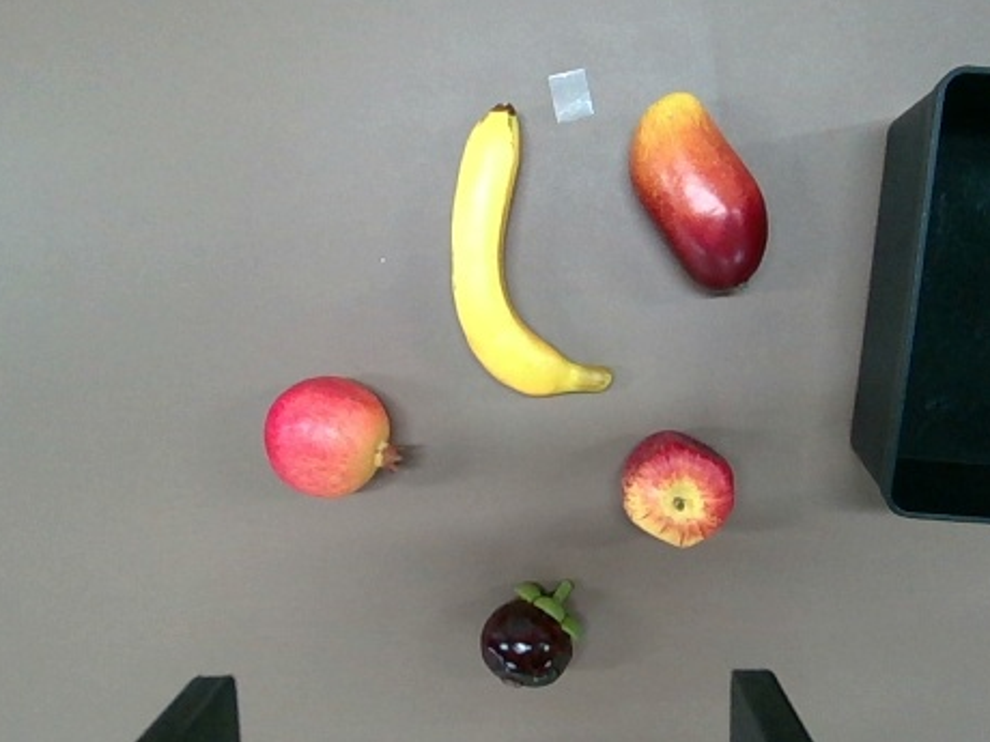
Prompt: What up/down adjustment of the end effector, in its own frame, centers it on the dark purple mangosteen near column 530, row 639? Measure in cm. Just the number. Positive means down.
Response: 14.0

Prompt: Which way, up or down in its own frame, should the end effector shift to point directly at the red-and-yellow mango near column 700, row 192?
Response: up

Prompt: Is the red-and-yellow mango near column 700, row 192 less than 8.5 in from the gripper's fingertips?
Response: No

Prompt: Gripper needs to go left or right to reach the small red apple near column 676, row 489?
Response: right

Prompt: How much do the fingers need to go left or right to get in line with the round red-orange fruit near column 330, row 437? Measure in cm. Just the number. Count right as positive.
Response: -12.0

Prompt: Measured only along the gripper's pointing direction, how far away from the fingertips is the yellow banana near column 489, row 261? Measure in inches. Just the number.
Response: 14.7

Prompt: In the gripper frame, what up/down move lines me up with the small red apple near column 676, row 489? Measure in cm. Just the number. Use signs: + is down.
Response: 3.6

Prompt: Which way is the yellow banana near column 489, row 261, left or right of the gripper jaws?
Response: left

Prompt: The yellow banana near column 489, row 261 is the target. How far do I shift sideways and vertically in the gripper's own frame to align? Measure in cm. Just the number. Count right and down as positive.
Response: (-2.4, -10.3)

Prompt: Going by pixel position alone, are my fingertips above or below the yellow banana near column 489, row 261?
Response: Below

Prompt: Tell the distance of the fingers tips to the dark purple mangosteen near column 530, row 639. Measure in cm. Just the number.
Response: 38.9

